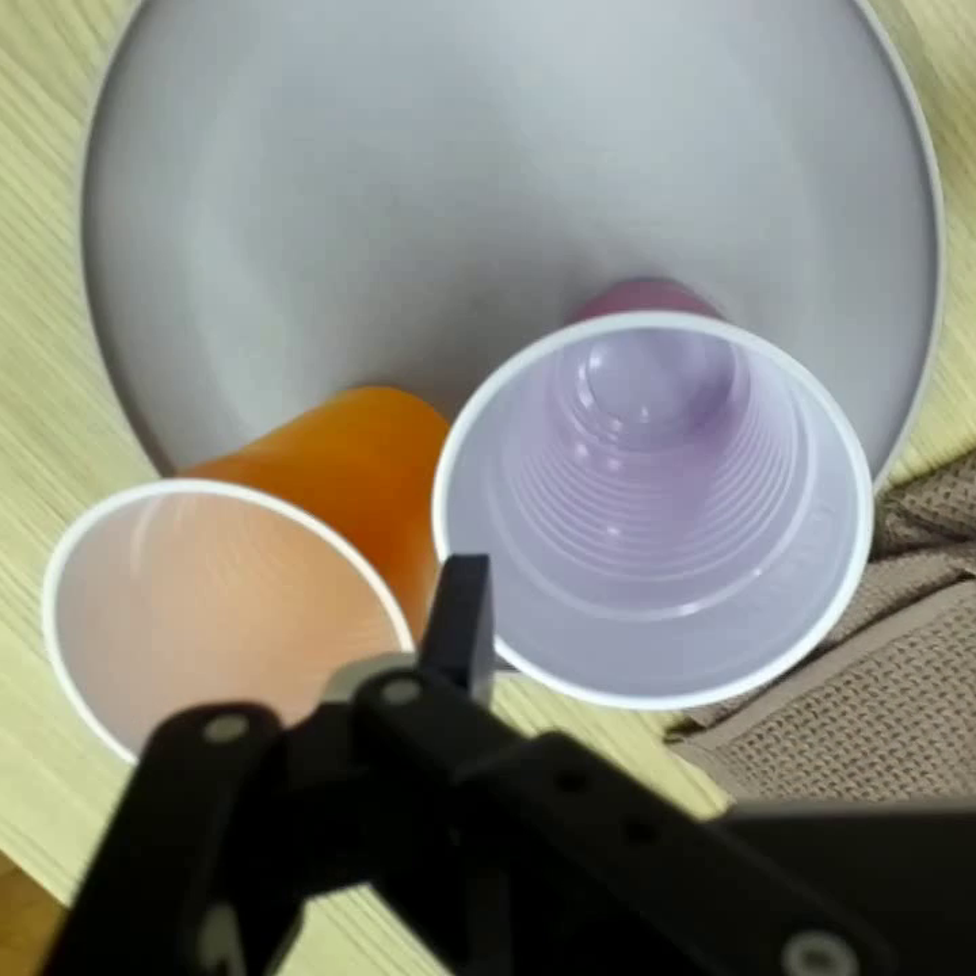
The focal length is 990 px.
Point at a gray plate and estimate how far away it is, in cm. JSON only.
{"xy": [456, 136], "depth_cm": 29.5}
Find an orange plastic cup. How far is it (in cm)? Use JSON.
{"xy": [218, 598], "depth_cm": 28.4}
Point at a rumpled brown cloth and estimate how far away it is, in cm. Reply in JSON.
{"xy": [944, 692], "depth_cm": 33.0}
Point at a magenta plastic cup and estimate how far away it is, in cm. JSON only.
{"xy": [652, 507], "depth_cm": 29.6}
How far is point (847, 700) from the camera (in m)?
0.338
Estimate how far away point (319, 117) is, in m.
0.296
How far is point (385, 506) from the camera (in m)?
0.240
